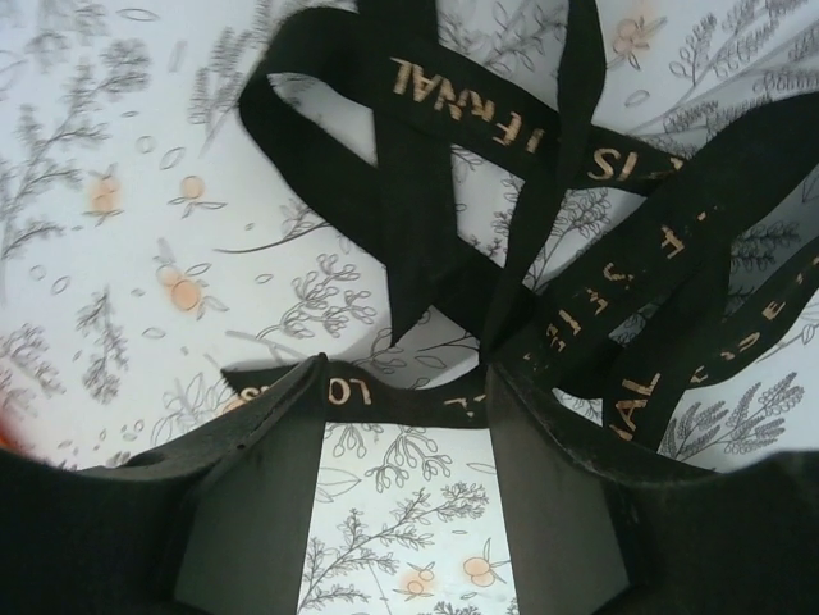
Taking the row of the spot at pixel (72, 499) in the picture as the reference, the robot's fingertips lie above it.
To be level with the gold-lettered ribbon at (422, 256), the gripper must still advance 4.1 centimetres.
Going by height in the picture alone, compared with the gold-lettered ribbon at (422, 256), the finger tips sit lower.
